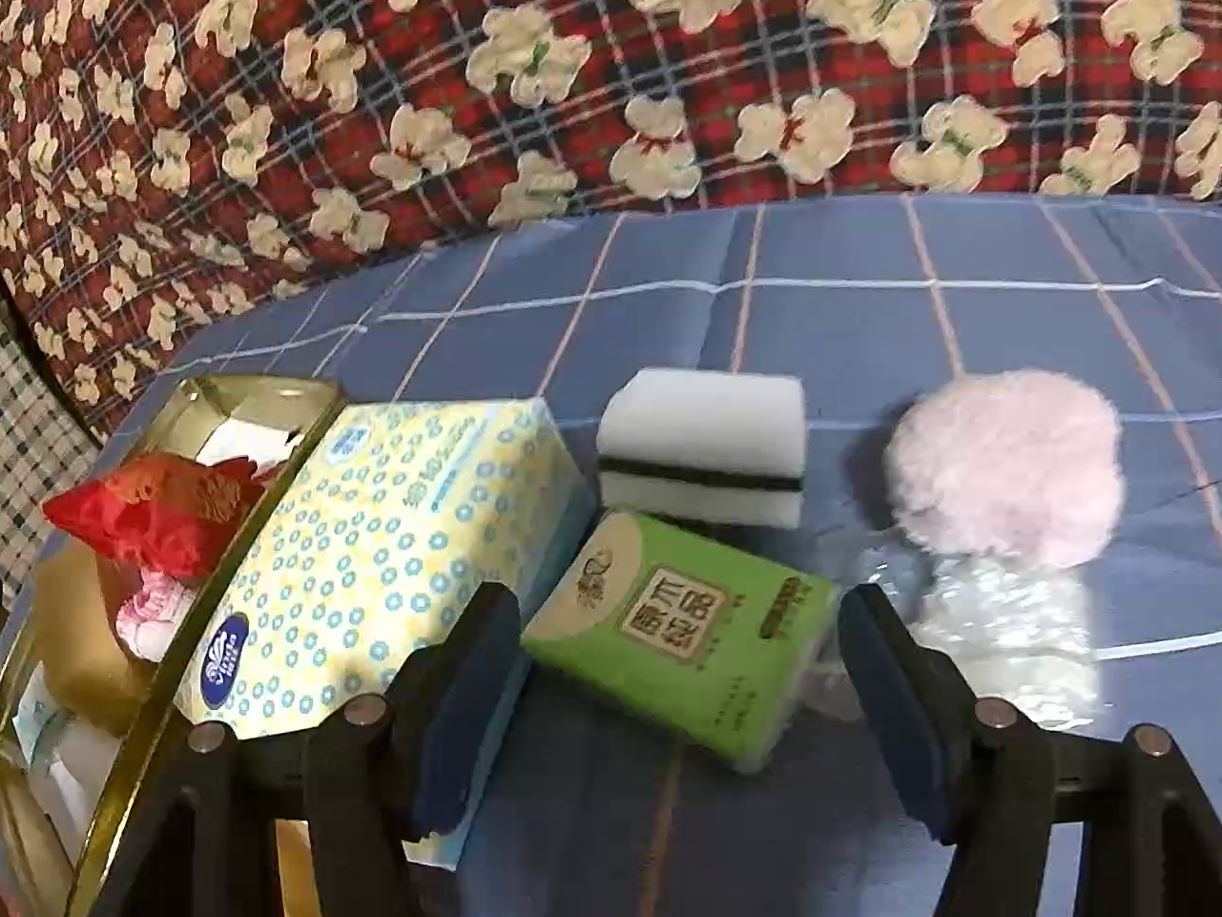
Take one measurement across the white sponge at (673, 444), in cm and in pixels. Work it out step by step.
Real size ≈ 5.8 cm
Edge pixels: (596, 439), (806, 454)
Size in pixels = √((806 - 596)² + (454 - 439)²) = 211 px
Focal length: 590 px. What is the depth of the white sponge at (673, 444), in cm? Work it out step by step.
Depth = focal length · real size / size in pixels = 590 · 5.8 / 211 = 16.2 cm
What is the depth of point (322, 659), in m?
0.114
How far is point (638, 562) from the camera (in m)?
0.151
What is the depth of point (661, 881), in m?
0.114
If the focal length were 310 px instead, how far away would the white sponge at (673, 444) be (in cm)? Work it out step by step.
Depth = focal length · real size / size in pixels = 310 · 5.8 / 211 = 8.5 cm
